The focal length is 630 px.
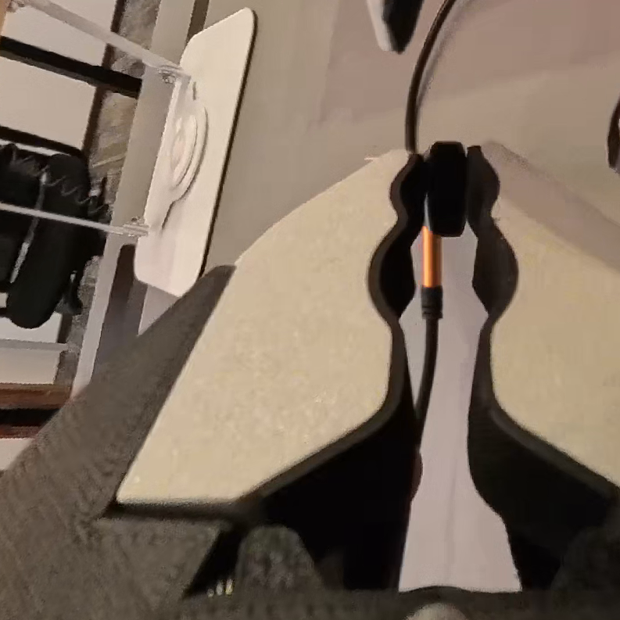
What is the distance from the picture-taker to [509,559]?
0.679 feet

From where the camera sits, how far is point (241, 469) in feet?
0.237

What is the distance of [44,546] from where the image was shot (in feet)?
0.230

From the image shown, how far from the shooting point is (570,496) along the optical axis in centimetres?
6.5

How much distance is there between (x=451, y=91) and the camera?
25.4 cm

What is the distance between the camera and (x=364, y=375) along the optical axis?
7.9 cm

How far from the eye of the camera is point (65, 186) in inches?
68.21

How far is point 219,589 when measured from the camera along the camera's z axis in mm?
69

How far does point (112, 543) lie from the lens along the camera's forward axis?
0.069 metres
